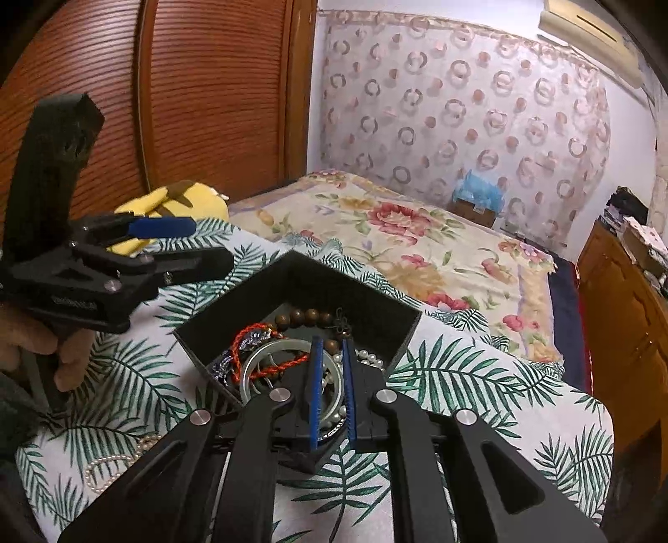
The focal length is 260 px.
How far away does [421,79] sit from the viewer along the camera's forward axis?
133.5cm

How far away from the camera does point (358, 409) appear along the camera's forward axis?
2.97 inches

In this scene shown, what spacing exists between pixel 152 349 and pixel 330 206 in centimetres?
97.1

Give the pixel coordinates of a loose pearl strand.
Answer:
[113, 464]

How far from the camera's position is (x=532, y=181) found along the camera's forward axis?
1.303 m

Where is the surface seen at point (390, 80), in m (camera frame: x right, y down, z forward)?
(0.426, -1.498, 1.447)

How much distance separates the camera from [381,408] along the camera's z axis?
2.89 inches

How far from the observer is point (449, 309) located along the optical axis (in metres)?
0.637

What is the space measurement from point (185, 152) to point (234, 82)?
14.29 inches

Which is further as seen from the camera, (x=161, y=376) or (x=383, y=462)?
(x=161, y=376)

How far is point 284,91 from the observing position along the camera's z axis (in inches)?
38.47

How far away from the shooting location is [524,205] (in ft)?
4.665

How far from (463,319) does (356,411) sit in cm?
58.7

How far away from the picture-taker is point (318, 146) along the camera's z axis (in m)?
2.080

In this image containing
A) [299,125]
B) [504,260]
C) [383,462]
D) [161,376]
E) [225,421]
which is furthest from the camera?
[299,125]

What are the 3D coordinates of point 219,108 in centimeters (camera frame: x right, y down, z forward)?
(-44.3, -67.7, 76.5)

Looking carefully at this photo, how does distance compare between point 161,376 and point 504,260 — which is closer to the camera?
point 161,376

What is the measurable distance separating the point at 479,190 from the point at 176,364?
192.3 cm
